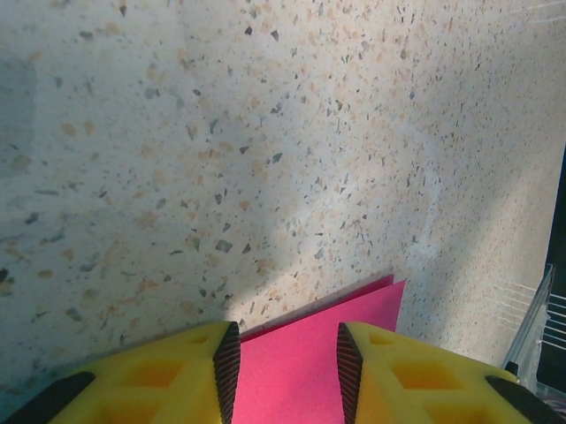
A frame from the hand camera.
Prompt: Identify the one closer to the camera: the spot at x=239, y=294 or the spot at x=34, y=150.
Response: The spot at x=34, y=150

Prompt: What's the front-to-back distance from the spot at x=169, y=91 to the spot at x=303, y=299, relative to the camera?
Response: 45 millimeters

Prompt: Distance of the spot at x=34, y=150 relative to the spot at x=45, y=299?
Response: 27 millimeters

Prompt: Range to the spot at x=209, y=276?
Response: 87 millimeters

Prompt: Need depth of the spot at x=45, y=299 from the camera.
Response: 63 millimeters

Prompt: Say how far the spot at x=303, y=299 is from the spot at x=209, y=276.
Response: 41 millimeters

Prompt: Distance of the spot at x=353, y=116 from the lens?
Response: 116 millimeters

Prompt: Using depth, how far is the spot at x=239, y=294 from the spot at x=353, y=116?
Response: 69 millimeters

